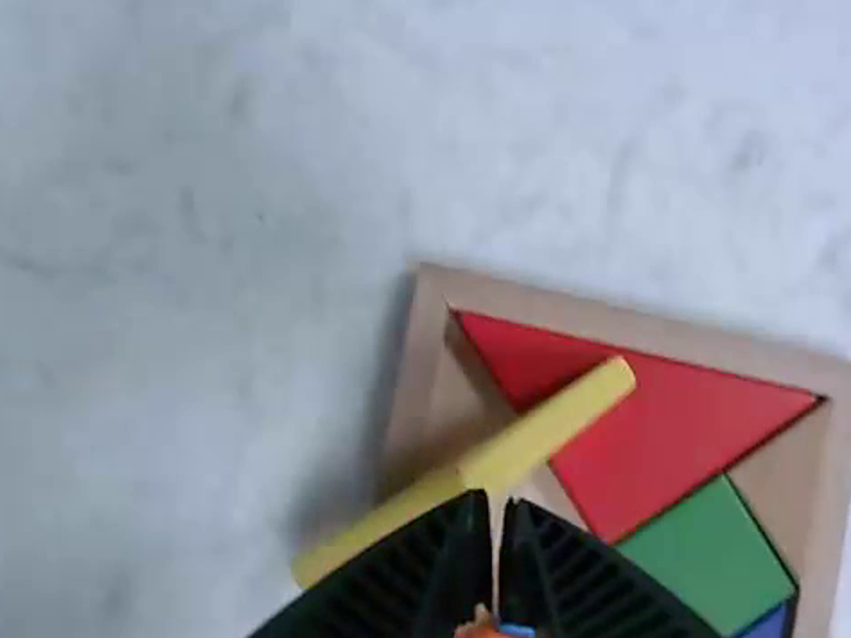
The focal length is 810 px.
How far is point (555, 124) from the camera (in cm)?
21.0
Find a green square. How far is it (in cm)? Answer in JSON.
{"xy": [702, 549], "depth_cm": 19.8}
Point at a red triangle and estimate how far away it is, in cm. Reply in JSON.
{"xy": [690, 419], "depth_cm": 20.2}
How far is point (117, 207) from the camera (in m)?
0.200
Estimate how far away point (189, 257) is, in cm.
20.2
